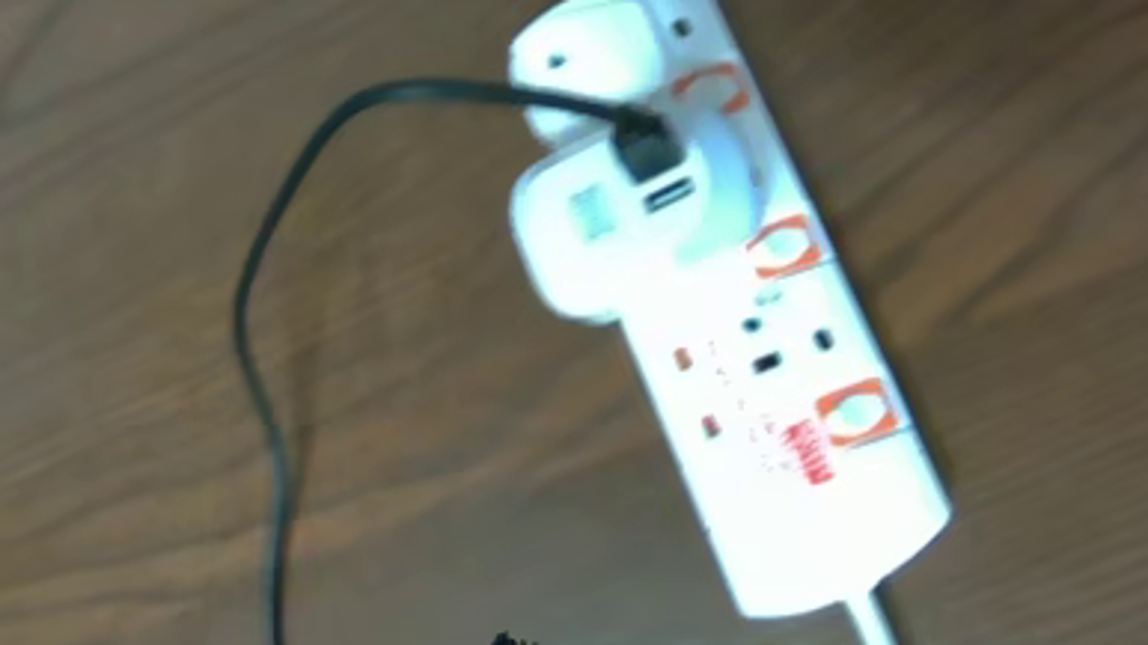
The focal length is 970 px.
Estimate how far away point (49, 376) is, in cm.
41.8
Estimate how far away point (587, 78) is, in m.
0.309
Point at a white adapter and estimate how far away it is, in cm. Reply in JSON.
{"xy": [685, 251], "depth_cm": 26.7}
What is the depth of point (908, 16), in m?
0.303
